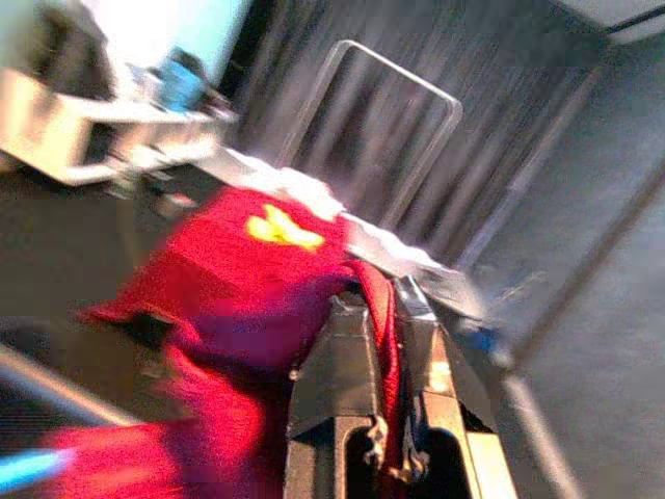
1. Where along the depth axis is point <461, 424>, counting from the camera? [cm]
6.4 cm
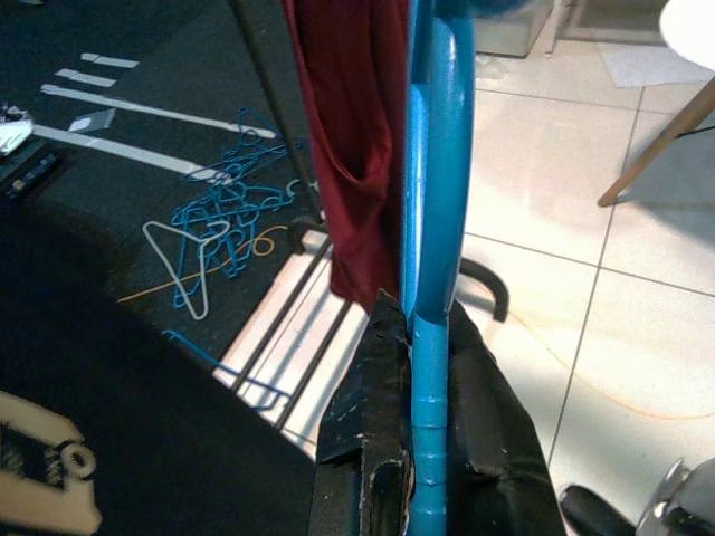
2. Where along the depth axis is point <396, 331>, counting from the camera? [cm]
7.9 cm
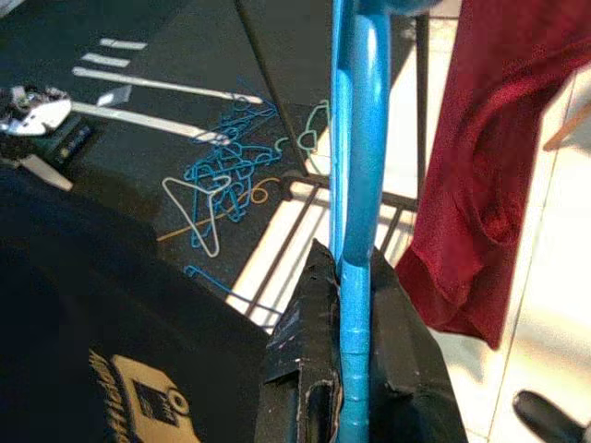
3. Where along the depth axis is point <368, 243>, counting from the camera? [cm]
7.3 cm
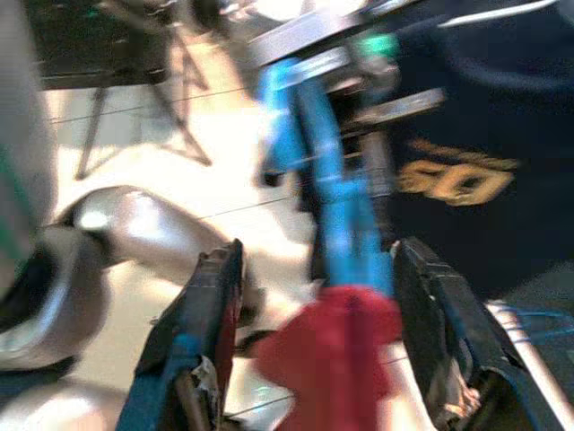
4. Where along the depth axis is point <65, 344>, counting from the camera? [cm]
27.9 cm
